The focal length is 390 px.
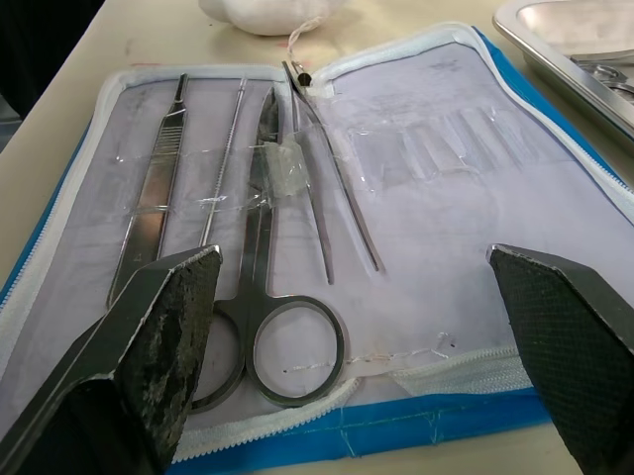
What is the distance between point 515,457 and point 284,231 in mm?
74

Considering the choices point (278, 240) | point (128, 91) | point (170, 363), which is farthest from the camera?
point (128, 91)

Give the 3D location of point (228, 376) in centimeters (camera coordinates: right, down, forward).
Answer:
(-2.0, 3.2, 8.7)

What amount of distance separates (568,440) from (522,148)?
0.284ft

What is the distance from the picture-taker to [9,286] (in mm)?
98

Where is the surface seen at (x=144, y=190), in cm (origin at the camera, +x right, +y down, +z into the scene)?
(-5.4, -1.4, 12.1)

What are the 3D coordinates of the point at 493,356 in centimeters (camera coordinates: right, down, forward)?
(3.9, 2.7, 8.5)

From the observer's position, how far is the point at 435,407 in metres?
0.079

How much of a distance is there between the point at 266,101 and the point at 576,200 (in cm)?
10.9

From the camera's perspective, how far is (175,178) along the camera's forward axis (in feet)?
0.407

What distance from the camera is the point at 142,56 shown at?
0.189 metres

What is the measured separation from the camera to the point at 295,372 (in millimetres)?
87

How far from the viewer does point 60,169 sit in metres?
0.131

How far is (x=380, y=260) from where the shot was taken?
103mm

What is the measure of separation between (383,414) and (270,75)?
0.136 m

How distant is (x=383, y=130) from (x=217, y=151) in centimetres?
5.8

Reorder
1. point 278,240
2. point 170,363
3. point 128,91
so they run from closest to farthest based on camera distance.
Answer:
1. point 170,363
2. point 278,240
3. point 128,91

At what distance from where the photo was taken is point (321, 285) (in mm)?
101

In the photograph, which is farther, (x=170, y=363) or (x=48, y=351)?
(x=48, y=351)

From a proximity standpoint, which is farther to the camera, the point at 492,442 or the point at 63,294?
the point at 63,294

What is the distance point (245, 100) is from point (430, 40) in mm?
85

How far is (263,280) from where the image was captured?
0.101 m

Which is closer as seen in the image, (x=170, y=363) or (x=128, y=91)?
(x=170, y=363)
